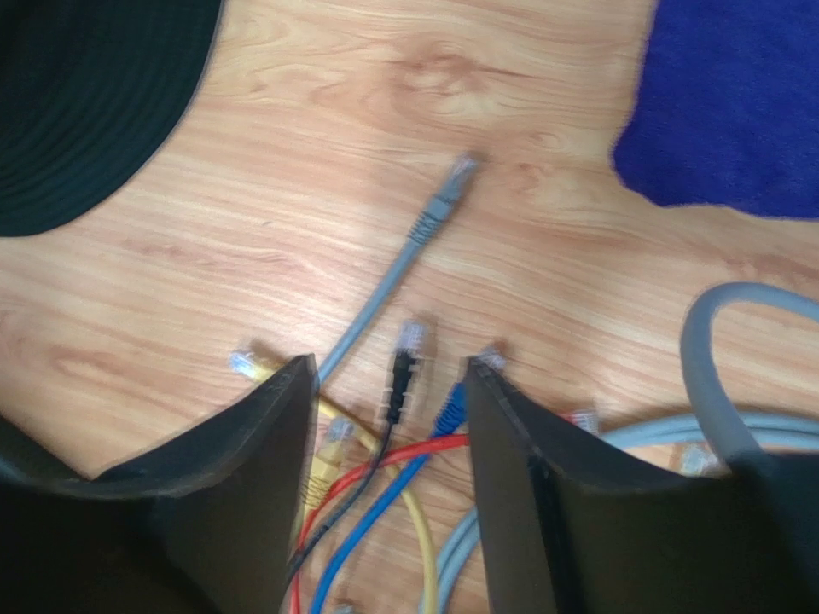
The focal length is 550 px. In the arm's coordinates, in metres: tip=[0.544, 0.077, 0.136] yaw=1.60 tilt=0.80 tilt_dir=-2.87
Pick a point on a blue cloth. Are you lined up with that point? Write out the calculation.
Blue cloth: pixel (786, 126)
Where the gripper would land, going straight down: (451, 315)
Offset right in the image ≈ 0.122 m
Offset up in the image ≈ 0.072 m
Image right, in the arm's axes = (cos(yaw), sin(yaw)) = (cos(1.60), sin(1.60)) = (-0.029, 1.000)
Image up, in the arm's axes = (-sin(yaw), cos(yaw)) = (-1.000, -0.029)
Move = offset right * image right + offset up * image up = 0.122 * (-0.029, 1.000) + 0.072 * (-1.000, -0.029) = (-0.076, 0.120) m
Target = tip + move = (0.544, 0.077) + (-0.076, 0.120) = (0.468, 0.197) m
Length of the move = sqrt((-0.076)^2 + 0.120^2) = 0.142 m
Lined up (within 0.02 m)? 0.142 >= 0.02, so no
